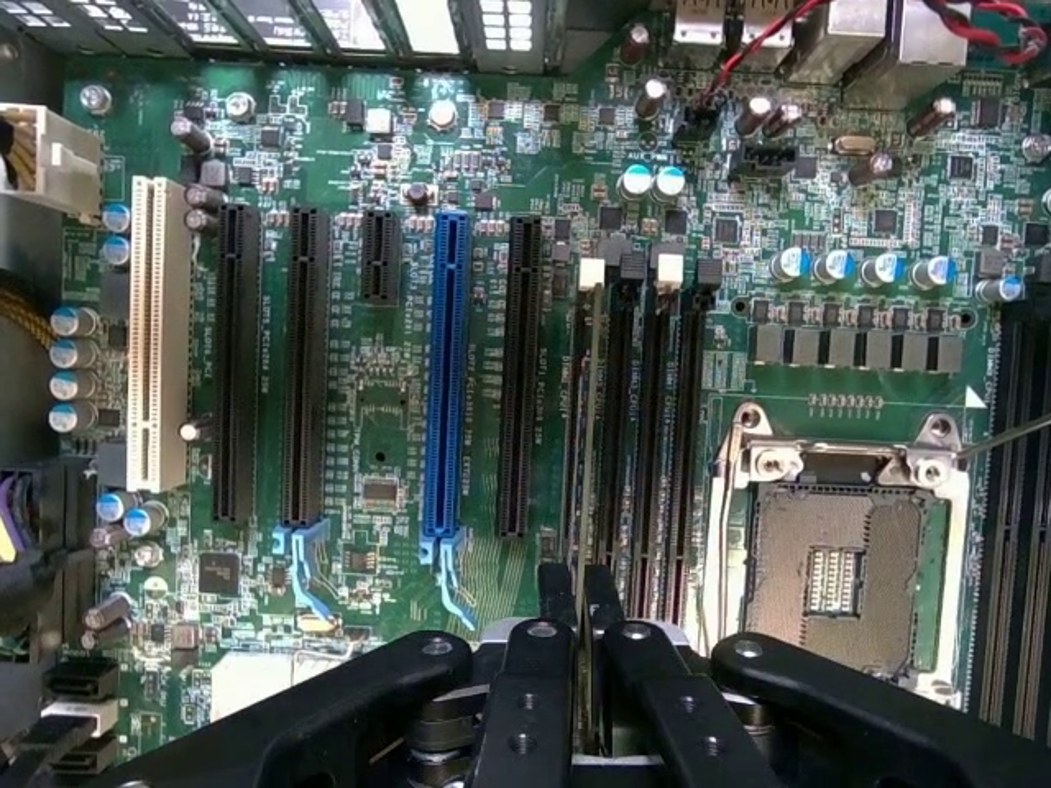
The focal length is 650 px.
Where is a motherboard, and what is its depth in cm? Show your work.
Location: (417, 337)
Opposite edges: (56, 409), (996, 378)
Size in pixels = √((996 - 56)² + (409 - 378)²) = 941 px
Physical size ≈ 27.1 cm
Depth = focal length · physical size / size in pixels = 650 · 27.1 / 941 = 18.7 cm
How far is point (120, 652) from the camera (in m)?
0.193
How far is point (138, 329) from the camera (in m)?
0.173
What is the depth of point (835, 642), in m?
0.190
